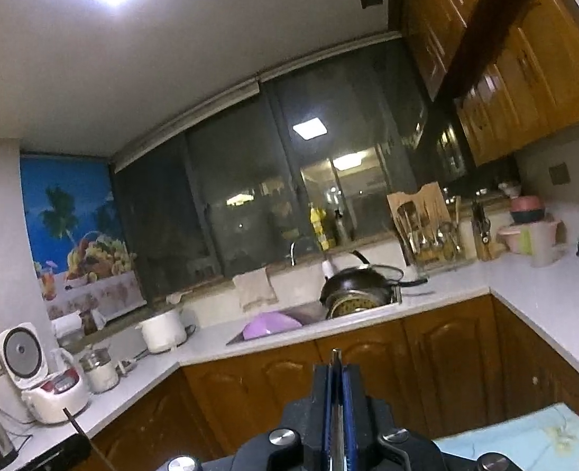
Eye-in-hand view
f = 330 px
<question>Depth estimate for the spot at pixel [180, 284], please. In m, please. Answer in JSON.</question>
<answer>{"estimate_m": 1.98}</answer>
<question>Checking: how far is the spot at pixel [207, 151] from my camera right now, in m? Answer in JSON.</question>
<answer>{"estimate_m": 1.94}</answer>
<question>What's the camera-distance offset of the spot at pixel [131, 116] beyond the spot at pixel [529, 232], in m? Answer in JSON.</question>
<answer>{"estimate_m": 0.82}</answer>
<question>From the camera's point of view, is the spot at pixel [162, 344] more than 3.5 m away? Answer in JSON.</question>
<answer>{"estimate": false}</answer>
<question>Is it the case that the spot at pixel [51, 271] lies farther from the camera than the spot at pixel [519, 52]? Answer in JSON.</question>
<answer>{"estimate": true}</answer>
